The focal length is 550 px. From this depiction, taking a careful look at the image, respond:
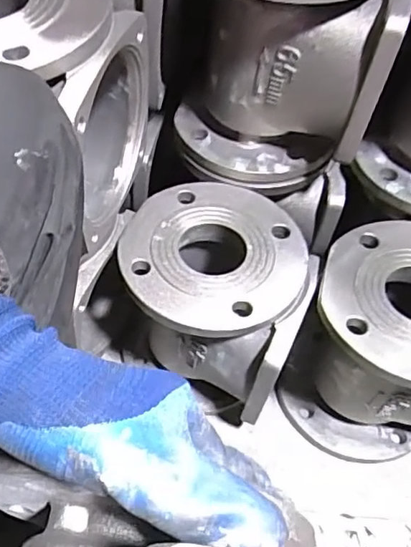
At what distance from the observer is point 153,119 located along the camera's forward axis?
662mm

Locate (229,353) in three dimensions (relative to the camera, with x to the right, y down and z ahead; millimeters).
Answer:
(22, 80, 536)

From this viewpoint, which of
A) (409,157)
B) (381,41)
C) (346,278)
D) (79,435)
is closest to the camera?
(79,435)

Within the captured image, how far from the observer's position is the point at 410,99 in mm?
573

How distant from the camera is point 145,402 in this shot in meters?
0.222

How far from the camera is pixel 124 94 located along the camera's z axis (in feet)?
1.670

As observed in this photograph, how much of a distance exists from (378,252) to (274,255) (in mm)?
97

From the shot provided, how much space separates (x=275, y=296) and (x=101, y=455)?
33.7 centimetres

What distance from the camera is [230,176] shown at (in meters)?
0.595

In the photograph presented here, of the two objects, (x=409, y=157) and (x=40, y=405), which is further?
(x=409, y=157)

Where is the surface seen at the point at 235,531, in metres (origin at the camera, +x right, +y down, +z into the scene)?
(0.011, 0.097, 0.201)

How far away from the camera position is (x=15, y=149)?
0.934ft

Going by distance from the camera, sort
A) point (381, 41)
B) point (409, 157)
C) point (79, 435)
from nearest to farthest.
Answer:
point (79, 435)
point (381, 41)
point (409, 157)

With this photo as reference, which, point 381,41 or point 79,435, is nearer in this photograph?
point 79,435

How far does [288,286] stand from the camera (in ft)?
1.714

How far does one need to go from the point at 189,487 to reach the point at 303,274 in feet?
1.157

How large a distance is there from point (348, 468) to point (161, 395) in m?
0.463

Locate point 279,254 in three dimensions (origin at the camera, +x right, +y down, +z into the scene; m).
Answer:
(0.069, -0.015, 0.556)

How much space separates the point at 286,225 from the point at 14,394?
16.00 inches

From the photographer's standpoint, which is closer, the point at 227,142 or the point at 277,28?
the point at 277,28

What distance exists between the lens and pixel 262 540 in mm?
204

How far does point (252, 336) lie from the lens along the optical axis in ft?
1.720

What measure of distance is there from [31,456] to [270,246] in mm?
381
